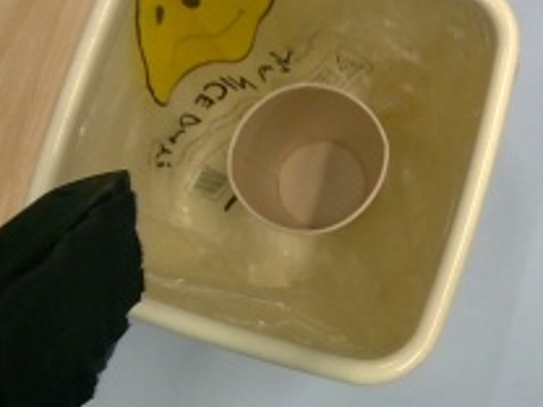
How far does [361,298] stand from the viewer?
319 mm

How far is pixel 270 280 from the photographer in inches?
13.52

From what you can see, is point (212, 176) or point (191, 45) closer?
point (191, 45)

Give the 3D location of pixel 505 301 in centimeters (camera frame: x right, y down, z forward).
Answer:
(14.0, 5.9, 32.8)

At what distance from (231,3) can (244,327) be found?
147mm

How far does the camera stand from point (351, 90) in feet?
1.084

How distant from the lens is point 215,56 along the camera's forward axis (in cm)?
28.9

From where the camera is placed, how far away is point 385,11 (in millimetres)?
243

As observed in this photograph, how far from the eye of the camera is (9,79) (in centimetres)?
41.3

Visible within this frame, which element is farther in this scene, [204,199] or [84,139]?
[204,199]

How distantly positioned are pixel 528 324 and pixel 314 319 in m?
0.134

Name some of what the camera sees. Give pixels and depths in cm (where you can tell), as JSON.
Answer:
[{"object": "cup", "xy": [309, 163], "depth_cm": 34.4}, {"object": "bin", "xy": [465, 259]}]

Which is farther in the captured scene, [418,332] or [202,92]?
[202,92]

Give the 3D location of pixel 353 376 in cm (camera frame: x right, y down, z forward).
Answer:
(2.9, 6.0, 19.6)

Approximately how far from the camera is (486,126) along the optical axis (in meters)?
0.196

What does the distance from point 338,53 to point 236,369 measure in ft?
0.645

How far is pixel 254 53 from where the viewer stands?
0.960 ft

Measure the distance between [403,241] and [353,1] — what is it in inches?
5.50
